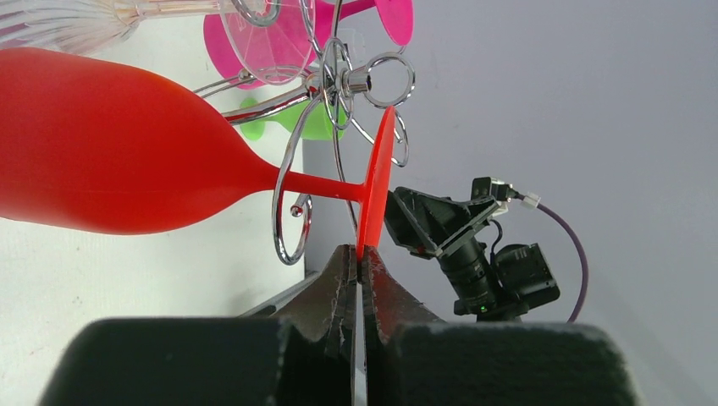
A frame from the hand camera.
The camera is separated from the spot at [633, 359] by 76.1 cm.
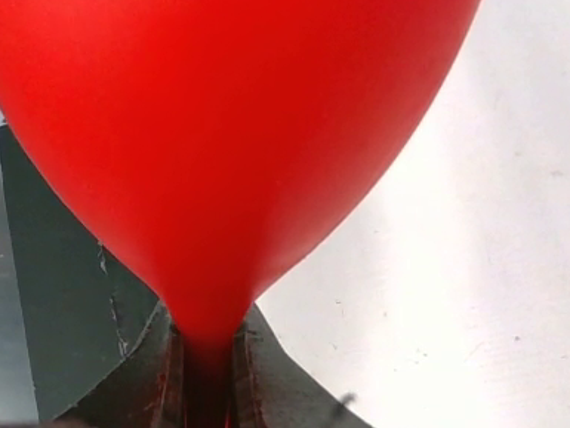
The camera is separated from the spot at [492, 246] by 40.0 cm.
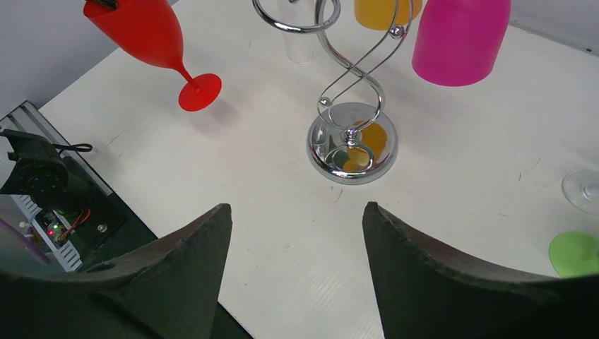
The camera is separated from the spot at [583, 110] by 48.2 cm.
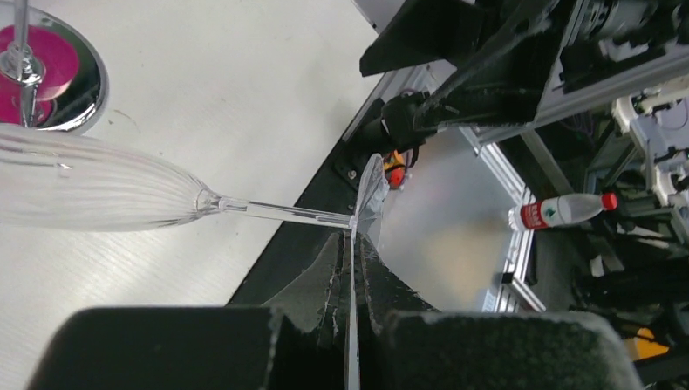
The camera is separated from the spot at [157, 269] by 42.6 cm.
